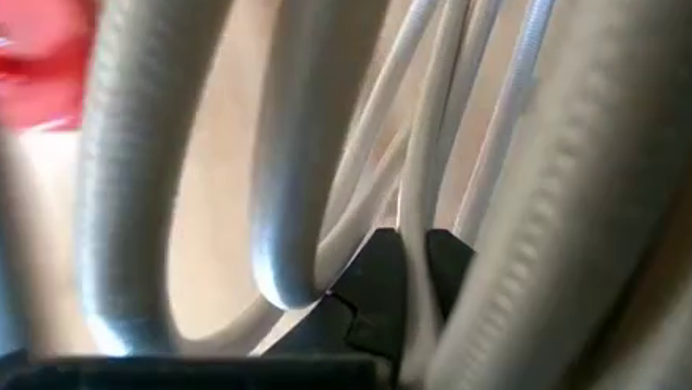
<question>Check whether the distance from the camera to pixel (424,277) is below 4.9 cm.</question>
<answer>No</answer>
<question>Estimate depth: pixel (0,220). Give it in cm.</question>
<answer>Estimated at 51.8 cm.</answer>
<question>Could you estimate how far pixel (394,345) is from the camera? Give it in cm.</question>
<answer>Approximately 6.4 cm.</answer>
<question>What depth would a depth sensor at the camera report for pixel (21,163)? Give it in cm.</question>
<answer>About 50.3 cm.</answer>
<question>Pixel (43,322) farther than pixel (226,172) by? Give it in cm.</question>
<answer>by 9.9 cm</answer>
<question>please estimate depth for pixel (225,144)
Give it in cm.</question>
<answer>It's about 41.6 cm away.</answer>
